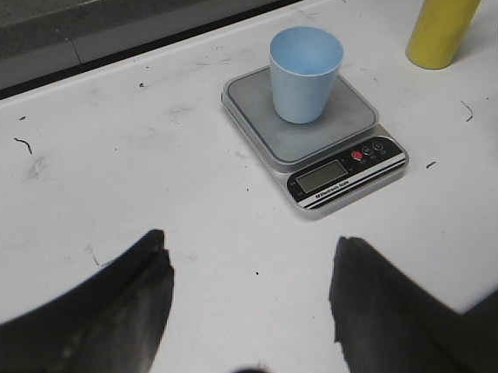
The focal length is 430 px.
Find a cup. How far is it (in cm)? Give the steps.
Location: (306, 54)
Opposite edges: (306, 26), (306, 123)
Size in pixels = 123 − 26 = 97 px
True size ≈ 10.1 cm
Depth = focal length × true size ÷ size in pixels = 430 × 10.1 ÷ 97 = 44.8 cm
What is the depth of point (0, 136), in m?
0.507
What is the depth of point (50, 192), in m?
0.461
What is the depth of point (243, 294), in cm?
39.8
